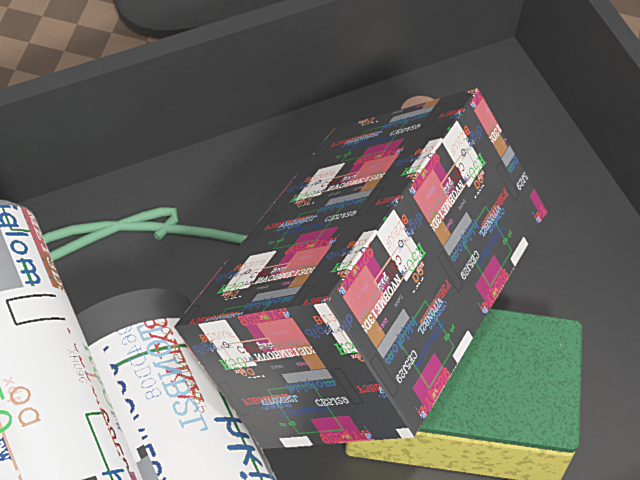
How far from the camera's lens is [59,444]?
46.0 cm

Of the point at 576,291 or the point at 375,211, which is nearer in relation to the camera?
the point at 375,211

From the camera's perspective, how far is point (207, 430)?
1.695 feet

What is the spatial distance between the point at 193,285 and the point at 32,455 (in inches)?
7.10

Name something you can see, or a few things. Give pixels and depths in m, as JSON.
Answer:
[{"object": "box", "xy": [367, 277], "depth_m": 0.468}]

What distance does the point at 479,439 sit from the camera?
55.4 centimetres

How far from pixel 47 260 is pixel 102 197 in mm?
148

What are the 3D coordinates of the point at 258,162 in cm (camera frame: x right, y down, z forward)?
(-3.0, -3.7, 66.5)

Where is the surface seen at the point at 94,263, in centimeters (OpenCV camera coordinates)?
(-10.3, 1.1, 62.9)

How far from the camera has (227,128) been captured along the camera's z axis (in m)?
0.67

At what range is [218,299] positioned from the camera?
49.9 centimetres

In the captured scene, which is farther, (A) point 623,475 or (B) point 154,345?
(A) point 623,475

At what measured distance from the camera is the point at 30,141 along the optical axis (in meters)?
0.61

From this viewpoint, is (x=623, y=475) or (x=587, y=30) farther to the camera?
(x=587, y=30)

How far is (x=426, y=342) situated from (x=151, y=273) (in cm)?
18.3

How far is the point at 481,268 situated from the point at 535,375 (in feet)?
0.24

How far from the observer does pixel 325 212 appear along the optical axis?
0.51 metres

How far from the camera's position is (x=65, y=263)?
0.63 m
